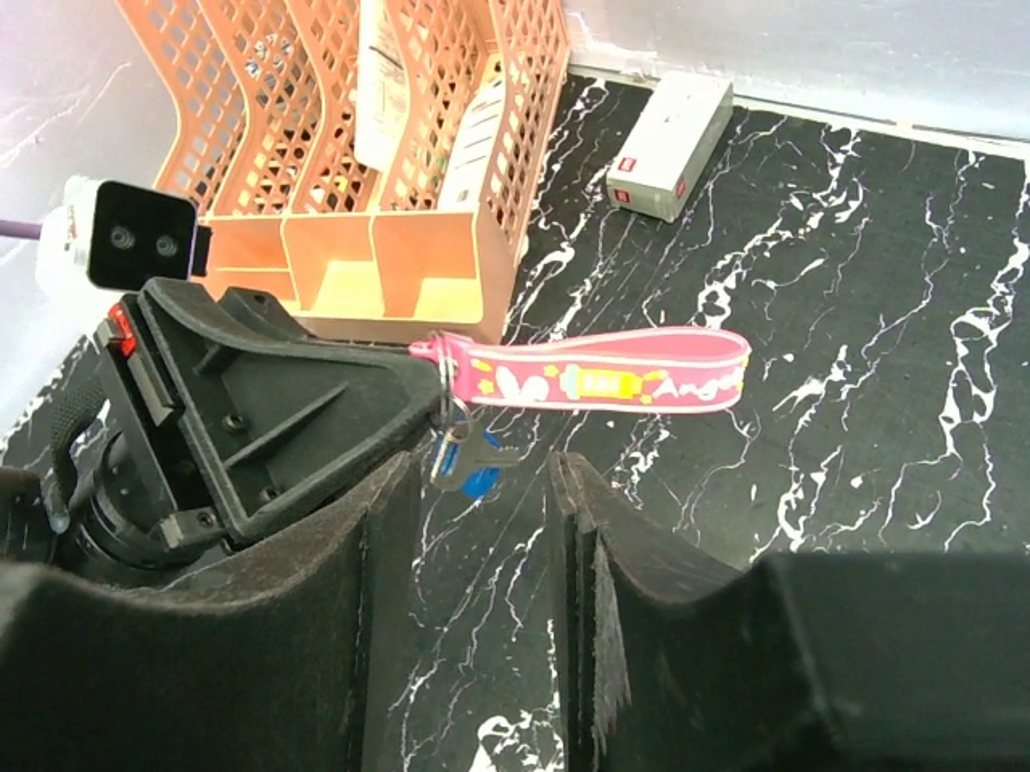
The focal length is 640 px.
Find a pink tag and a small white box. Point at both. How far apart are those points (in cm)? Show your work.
Pink tag: at (667, 369), depth ≈ 17.9 cm
Small white box: at (660, 164), depth ≈ 46.9 cm
Offset across the image ≈ 17.5 cm
Depth offset = 46.9 − 17.9 = 29.0 cm
Total distance = √(offset across the image² + depth offset²) = √(17.5² + 29.0²) = 33.9 cm
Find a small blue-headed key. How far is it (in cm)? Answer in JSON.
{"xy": [470, 459], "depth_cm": 20.0}
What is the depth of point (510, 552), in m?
0.425
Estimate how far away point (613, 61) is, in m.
0.572
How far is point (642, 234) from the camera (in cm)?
49.1
